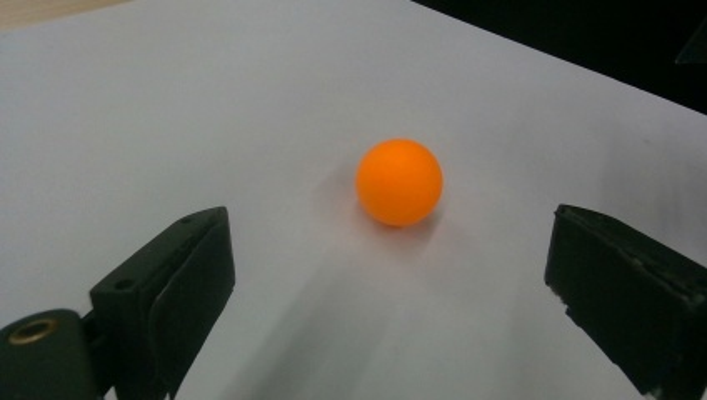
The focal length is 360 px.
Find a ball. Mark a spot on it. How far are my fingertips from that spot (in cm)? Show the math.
Where the fingertips would meet: pixel (384, 224), depth ≈ 11.4 cm
Ball: pixel (397, 182), depth ≈ 15.2 cm
Forward = object depth - fingertip depth = 15.2 - 11.4 = 3.8 cm
Right of the fingertips ≈ 0.9 cm
Down from the fingertips ≈ -1.5 cm
Distance = sqrt(forward^2 + right^2 + down^2) = sqrt(3.8^2 + 0.9^2 + (-1.5)^2) = 4.2 cm
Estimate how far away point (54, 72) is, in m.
0.21
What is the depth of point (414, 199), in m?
0.15
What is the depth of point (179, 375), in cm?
6.4
